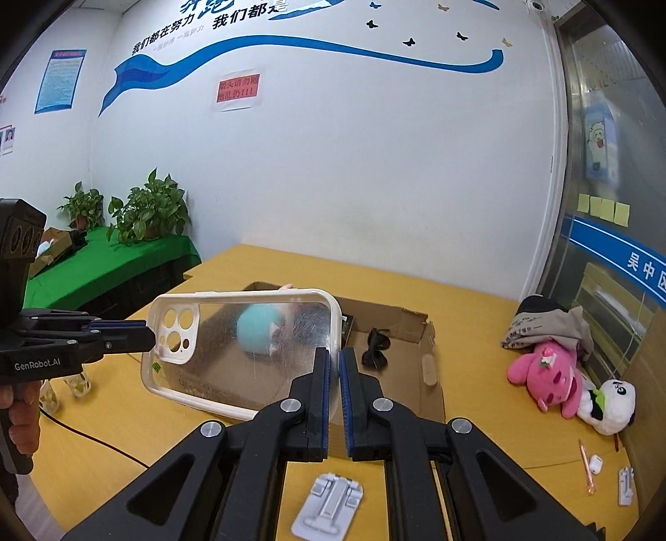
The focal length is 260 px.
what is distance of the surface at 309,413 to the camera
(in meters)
0.079 m
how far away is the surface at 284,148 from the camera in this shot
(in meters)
0.933 m
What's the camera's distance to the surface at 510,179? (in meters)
0.745 m
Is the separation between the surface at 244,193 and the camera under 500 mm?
No
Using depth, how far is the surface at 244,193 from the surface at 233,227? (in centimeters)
18.0 cm
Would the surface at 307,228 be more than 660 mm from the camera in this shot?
Yes
